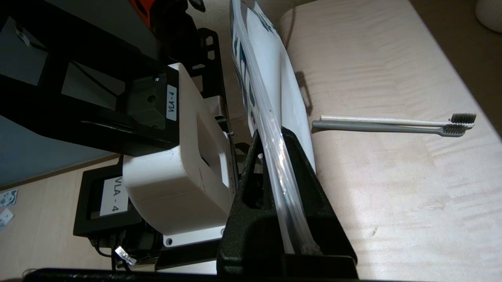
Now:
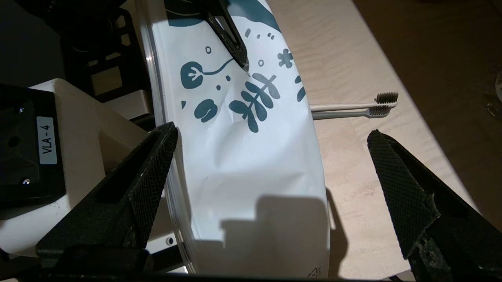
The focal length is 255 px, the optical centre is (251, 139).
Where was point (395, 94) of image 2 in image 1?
[472, 116]
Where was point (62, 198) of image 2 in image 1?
[176, 147]
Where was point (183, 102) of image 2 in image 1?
moved
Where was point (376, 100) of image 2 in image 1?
[451, 120]
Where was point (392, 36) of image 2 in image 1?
[471, 64]
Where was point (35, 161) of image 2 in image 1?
[163, 115]
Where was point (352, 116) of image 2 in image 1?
[424, 132]
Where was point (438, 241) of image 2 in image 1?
on the gripper
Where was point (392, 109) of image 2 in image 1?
[468, 130]
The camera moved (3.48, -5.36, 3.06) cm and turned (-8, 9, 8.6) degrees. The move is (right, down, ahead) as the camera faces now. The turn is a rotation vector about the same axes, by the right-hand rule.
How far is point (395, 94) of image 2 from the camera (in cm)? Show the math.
In image 1: (472, 116)
Lens distortion: small
Corrected for the turn = (472, 116) rotated by (8, -9, -8.6) degrees = (407, 56)
Shift in y = 56 - 94 = -38 px
Pixels from centre = 56 - 139 = -83 px
Depth = (focal length · move down - pixels from centre · move ahead) / shift = (255 · (-5.36) - (-83) · 3.06) / (-38) = (-1366.8 - (-253.98)) / (-38) = -1112.82 / (-38) = 29.3 cm
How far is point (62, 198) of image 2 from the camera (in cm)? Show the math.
In image 1: (176, 147)
Lens distortion: small
Corrected for the turn = (176, 147) rotated by (8, -9, -8.6) degrees = (129, 126)
Shift in y = 126 - 198 = -72 px
Pixels from centre = 126 - 139 = -13 px
Depth = (focal length · move down - pixels from centre · move ahead) / shift = (255 · (-5.36) - (-13) · 3.06) / (-72) = (-1366.8 - (-39.78)) / (-72) = -1327.02 / (-72) = 18.4 cm
